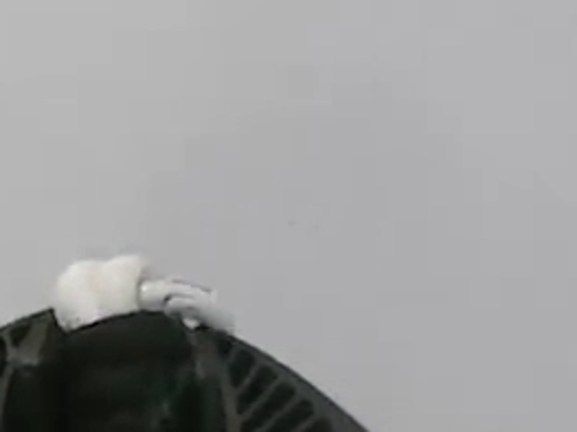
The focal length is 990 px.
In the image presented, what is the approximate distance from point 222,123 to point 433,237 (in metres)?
0.10

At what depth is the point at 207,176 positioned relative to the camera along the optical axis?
0.40 metres

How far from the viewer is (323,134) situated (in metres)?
0.41

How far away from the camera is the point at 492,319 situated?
1.426ft

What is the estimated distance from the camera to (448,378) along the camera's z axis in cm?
43.8

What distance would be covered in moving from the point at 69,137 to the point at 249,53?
7.9cm

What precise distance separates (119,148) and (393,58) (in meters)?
0.12

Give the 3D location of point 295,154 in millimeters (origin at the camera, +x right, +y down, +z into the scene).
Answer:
(3, -25, 404)

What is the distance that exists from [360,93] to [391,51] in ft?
0.07

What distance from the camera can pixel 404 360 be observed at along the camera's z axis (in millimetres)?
432

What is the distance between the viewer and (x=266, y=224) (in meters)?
0.41

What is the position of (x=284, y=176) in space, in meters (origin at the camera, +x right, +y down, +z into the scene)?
(-0.002, -0.016, 0.405)

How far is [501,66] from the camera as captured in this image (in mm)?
410

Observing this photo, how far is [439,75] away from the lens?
40.7cm

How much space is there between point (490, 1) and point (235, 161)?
0.400 ft

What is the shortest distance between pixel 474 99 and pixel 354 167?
0.186ft

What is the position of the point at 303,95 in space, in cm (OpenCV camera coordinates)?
(0.6, -4.9, 40.0)

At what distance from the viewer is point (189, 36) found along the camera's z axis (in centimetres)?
38.7
